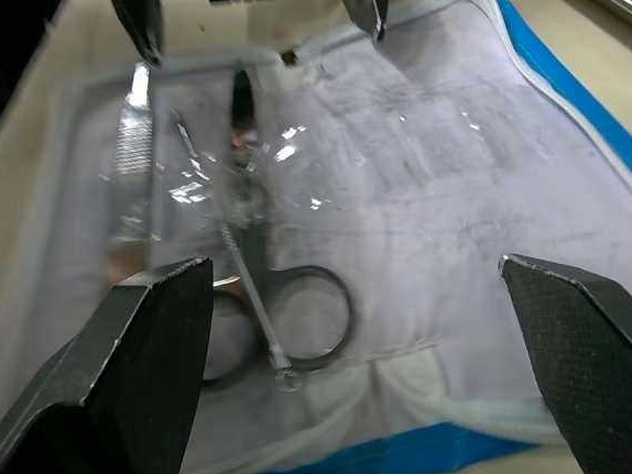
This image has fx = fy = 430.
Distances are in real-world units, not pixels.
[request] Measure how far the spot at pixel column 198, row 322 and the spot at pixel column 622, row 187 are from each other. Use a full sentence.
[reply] The actual distance between the spot at pixel column 198, row 322 and the spot at pixel column 622, row 187 is close to 117 millimetres.
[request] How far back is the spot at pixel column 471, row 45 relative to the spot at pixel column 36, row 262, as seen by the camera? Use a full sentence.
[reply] Measured from the camera, the spot at pixel column 471, row 45 sits behind the spot at pixel column 36, row 262 by 39 millimetres.
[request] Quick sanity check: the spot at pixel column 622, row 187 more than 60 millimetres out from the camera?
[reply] yes
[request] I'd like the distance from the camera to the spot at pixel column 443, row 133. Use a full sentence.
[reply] The photo places the spot at pixel column 443, row 133 at a depth of 142 millimetres.
